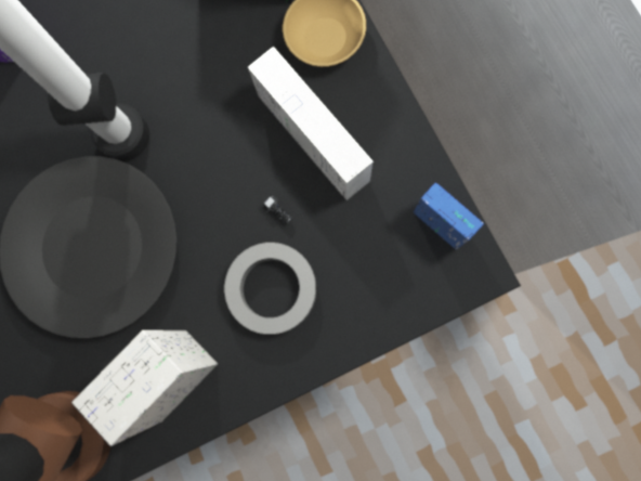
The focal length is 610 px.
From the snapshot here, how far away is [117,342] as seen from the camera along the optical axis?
786 millimetres

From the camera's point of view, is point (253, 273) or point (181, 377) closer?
point (181, 377)

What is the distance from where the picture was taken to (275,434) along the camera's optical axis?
1.544 m

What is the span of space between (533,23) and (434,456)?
3.488 feet

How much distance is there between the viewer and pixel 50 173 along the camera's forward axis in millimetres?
805

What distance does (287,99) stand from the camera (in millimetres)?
726

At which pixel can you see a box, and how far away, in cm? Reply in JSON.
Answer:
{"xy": [144, 384], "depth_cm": 60.7}

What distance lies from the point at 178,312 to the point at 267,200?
0.187 metres

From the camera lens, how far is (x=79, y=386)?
780mm

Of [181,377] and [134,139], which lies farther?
[134,139]

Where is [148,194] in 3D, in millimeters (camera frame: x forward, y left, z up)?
(798, 228, 61)

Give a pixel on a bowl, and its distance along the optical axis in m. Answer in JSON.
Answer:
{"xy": [324, 26], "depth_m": 0.834}

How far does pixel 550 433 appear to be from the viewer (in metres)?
1.518

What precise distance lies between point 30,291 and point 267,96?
402mm

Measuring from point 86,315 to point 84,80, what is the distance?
0.305 metres

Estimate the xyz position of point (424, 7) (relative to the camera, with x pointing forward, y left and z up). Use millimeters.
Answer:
(1220, -205, 460)

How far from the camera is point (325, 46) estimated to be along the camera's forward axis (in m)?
0.830

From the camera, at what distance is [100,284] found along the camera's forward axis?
2.607 feet

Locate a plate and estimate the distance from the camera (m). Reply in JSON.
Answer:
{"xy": [87, 247], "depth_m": 0.803}
